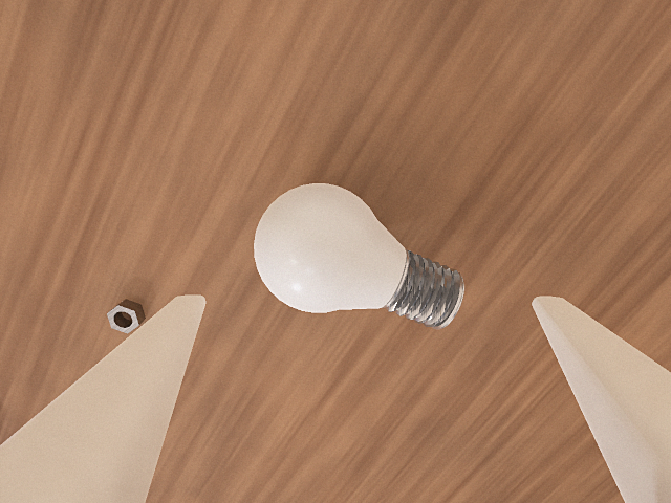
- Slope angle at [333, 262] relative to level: 16 deg
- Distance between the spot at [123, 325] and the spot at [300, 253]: 10.8 centimeters
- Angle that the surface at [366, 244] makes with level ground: 47 deg
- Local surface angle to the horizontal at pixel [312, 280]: 7 deg
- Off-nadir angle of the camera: 19 deg
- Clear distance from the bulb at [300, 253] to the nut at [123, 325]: 6.9 centimeters
